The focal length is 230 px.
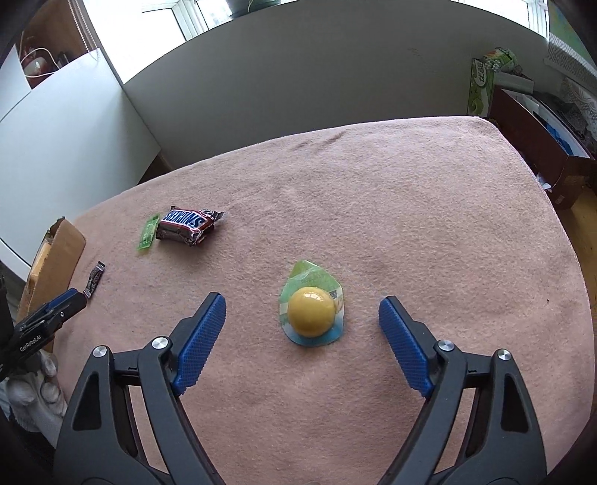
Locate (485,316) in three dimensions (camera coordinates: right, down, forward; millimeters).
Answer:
(107, 47, 94)

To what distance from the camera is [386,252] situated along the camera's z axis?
0.451ft

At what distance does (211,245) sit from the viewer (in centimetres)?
18.0

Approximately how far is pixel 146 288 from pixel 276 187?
15.4cm

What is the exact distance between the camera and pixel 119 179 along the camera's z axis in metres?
0.546

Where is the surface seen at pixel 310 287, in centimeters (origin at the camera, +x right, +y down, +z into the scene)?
(0.6, 3.0, 13.2)

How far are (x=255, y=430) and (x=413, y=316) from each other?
10.9 cm

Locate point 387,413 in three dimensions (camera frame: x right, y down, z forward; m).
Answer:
(0.044, 0.089, 0.083)

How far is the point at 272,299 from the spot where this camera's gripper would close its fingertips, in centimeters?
2.2

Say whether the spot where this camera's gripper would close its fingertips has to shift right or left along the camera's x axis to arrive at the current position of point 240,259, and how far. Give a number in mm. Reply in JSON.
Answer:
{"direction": "left", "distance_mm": 45}

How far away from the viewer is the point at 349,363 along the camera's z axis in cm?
10.5

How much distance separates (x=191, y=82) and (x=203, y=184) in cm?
54.9

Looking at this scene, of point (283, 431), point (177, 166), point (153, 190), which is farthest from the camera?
point (177, 166)

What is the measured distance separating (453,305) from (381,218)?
77 millimetres

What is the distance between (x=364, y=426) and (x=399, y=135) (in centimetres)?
23.8

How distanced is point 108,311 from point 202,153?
0.715 metres

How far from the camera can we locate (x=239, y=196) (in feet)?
0.673

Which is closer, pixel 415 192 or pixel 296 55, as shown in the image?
pixel 415 192

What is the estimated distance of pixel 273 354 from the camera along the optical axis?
0.119 metres

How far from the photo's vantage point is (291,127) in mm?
669

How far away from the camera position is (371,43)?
16.87 inches

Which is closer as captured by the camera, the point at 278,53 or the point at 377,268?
the point at 377,268

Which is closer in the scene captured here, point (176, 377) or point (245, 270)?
point (176, 377)

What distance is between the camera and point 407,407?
81mm

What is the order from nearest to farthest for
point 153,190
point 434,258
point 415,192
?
1. point 434,258
2. point 415,192
3. point 153,190

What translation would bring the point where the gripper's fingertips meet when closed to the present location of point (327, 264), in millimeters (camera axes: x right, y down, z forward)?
(17, -18, 15)

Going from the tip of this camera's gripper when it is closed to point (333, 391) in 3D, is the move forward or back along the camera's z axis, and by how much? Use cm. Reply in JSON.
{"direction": "back", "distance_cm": 3.2}
